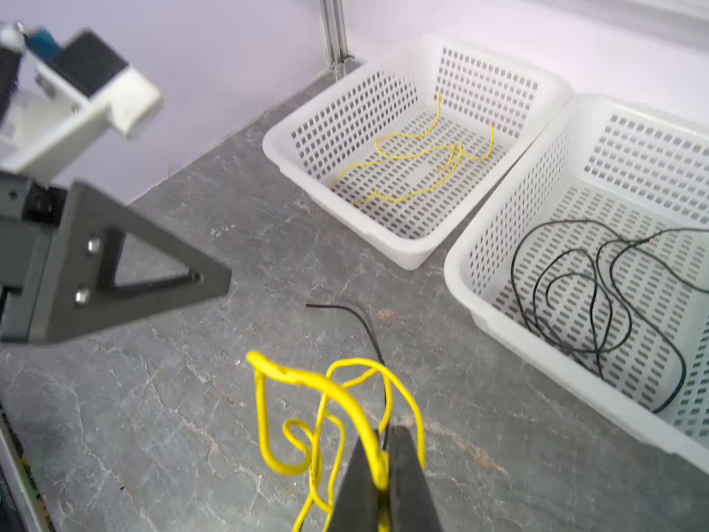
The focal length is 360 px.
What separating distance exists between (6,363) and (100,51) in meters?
0.42

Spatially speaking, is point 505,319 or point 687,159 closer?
point 505,319

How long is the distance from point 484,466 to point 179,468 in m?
0.29

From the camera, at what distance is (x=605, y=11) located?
1.316ft

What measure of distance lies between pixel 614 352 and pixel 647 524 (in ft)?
0.45

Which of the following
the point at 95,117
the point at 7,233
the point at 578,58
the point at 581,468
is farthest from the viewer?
the point at 578,58

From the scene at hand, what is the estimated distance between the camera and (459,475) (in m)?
0.33

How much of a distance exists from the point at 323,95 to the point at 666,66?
42.9cm

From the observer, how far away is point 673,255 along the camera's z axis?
15.88 inches

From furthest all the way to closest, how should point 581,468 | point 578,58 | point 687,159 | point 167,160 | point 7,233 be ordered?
point 167,160, point 578,58, point 687,159, point 581,468, point 7,233

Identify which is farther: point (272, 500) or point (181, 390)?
point (181, 390)

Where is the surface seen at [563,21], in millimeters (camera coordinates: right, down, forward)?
(280, -305, 438)

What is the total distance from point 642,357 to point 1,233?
1.618ft

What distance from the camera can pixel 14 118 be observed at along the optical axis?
196 millimetres

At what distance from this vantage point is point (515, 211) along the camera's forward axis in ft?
1.28

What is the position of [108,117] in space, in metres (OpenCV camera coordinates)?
(-0.138, -0.079, 0.208)

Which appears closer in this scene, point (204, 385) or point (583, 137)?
point (204, 385)

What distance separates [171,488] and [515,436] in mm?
327

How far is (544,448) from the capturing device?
33.1cm

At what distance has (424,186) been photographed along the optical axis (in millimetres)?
508

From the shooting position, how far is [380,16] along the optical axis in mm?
640

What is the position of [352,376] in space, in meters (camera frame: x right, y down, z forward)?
(0.000, 0.109, 0.390)

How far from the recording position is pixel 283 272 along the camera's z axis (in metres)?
0.47
